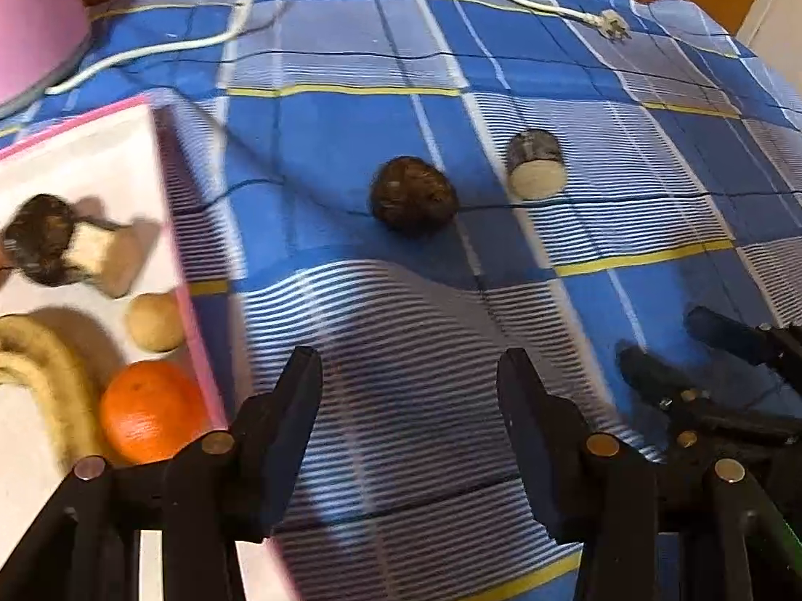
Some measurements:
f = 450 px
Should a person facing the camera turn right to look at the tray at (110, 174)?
yes
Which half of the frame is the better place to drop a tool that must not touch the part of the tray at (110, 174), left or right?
right
